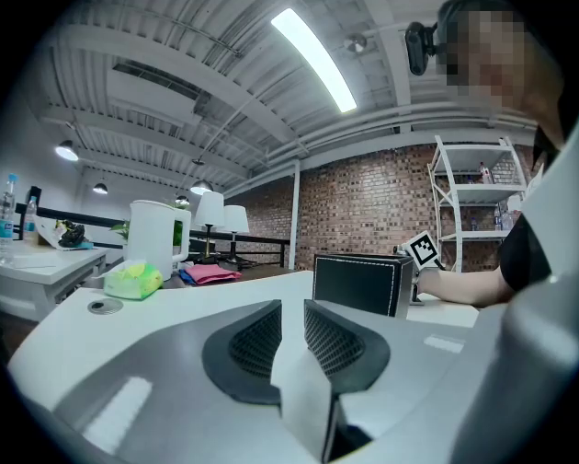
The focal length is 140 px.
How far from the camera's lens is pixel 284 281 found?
1.617 ft

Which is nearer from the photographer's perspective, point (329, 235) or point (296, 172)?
point (329, 235)

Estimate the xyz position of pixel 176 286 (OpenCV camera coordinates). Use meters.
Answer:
(-0.301, 0.147, 0.299)

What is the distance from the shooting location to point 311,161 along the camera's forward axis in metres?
2.585

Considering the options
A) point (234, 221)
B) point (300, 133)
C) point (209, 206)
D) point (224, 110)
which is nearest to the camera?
point (209, 206)

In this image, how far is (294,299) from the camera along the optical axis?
323 millimetres

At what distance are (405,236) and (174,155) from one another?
5.095 metres

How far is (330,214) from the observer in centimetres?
223.7

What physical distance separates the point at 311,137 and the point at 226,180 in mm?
3433

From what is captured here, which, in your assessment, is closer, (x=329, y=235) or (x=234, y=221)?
(x=234, y=221)

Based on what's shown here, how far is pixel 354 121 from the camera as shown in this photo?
1618mm

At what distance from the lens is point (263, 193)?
338.5 cm

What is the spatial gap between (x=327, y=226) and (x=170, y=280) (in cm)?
215.6

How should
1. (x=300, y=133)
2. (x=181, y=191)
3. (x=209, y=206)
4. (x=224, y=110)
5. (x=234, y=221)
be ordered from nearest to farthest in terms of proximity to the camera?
(x=209, y=206)
(x=234, y=221)
(x=224, y=110)
(x=300, y=133)
(x=181, y=191)

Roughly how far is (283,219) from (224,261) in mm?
2102

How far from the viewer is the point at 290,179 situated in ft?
9.527

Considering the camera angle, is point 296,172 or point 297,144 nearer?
point 297,144

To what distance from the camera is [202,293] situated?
290 mm

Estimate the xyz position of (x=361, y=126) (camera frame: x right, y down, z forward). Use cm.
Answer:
(108.4, -159.0, 164.8)

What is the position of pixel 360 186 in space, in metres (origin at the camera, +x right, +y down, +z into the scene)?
(1.115, -0.715, 1.974)

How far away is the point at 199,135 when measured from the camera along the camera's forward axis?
227.8 centimetres

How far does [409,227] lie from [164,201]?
6217 millimetres

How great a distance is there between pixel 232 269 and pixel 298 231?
2014 mm
